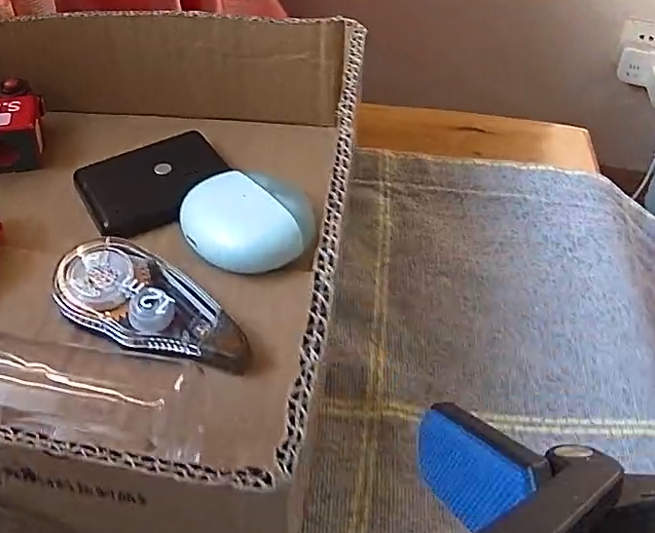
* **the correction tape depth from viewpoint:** 257 mm
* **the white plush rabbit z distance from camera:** White plush rabbit not found
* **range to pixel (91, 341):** 263 mm
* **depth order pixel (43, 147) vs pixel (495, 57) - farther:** Pixel (495, 57)
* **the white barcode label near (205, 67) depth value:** Not in the image
